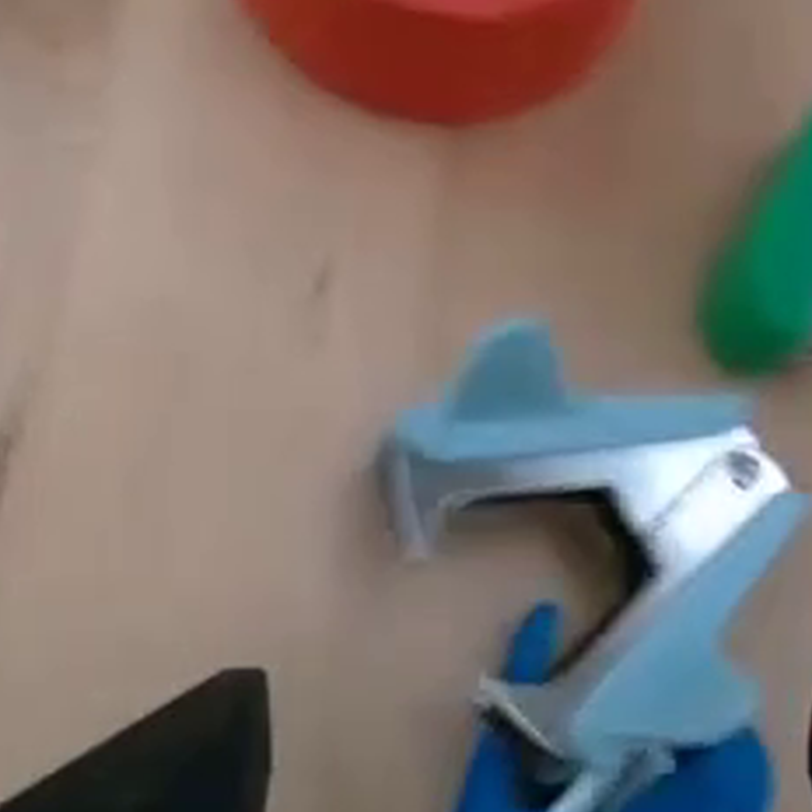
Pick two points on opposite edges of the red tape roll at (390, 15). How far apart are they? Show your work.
Physical span ≈ 5.2 cm
Edges: (250, 15), (628, 15)
Span in the image = 628 - 250 = 378 px
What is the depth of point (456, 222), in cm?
15.9
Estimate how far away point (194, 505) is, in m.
0.14
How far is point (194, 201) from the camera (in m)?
0.15
